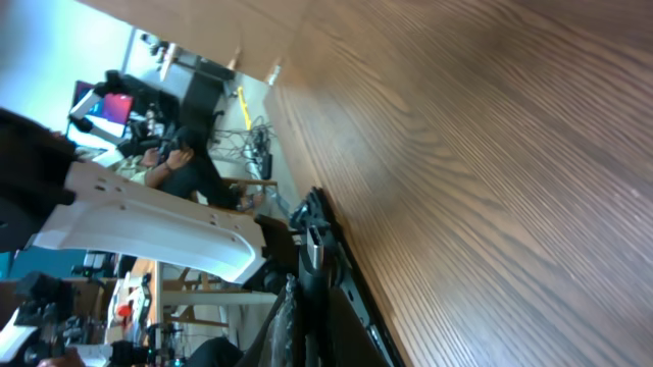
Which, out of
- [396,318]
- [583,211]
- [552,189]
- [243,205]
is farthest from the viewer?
[243,205]

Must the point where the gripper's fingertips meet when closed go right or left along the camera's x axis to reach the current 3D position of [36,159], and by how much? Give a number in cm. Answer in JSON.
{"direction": "left", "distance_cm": 20.7}

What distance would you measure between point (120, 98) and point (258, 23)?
2.291m

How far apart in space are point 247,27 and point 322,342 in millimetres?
828

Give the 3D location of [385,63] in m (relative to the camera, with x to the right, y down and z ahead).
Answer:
(0.097, -0.186, 0.519)

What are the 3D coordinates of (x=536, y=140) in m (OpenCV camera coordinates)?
(0.206, -0.041, 0.318)

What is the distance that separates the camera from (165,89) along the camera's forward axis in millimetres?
3514

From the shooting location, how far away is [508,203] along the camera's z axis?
32.6 cm

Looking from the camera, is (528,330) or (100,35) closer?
(528,330)

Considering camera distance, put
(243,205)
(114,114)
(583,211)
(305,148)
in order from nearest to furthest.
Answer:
1. (583,211)
2. (305,148)
3. (243,205)
4. (114,114)

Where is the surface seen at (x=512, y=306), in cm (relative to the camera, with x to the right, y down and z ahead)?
(17.5, 11.5, 30.4)

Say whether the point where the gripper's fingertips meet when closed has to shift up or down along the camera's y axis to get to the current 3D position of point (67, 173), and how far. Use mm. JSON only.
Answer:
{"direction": "up", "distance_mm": 41}

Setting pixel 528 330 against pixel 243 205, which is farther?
pixel 243 205

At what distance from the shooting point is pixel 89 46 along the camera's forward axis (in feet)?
10.801

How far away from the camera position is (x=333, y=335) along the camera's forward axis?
0.066m

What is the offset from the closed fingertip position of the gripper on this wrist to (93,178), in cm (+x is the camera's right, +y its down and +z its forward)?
(-18.6, -3.7, 17.1)

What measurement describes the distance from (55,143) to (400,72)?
0.419 meters

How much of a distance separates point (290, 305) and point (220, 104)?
394.1cm

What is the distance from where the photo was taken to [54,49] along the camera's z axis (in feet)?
10.378

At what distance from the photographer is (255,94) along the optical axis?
10.480 ft

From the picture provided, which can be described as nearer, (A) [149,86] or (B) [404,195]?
(B) [404,195]

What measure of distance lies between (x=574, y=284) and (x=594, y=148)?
0.383 feet

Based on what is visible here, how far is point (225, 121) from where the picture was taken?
3.667 metres

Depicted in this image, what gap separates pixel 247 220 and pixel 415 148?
9.17 inches

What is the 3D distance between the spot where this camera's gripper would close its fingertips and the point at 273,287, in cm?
30.4

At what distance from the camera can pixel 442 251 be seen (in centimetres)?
37.3

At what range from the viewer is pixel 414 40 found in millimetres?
478
